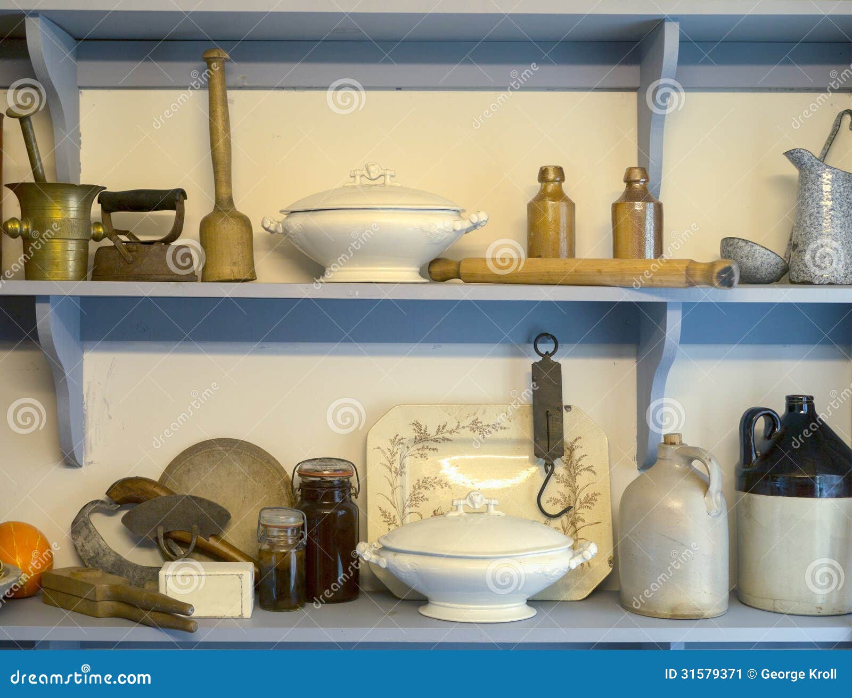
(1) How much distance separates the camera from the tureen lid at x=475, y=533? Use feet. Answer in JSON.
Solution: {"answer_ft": 5.9}
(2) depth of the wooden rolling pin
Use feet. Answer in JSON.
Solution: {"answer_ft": 5.9}
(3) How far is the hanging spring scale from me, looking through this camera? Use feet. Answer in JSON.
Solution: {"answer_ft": 6.4}
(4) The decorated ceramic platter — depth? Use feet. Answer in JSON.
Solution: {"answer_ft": 6.4}
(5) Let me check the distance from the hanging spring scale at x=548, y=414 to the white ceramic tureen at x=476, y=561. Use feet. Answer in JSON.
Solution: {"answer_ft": 0.9}
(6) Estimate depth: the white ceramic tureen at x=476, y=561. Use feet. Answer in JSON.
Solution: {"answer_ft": 5.8}
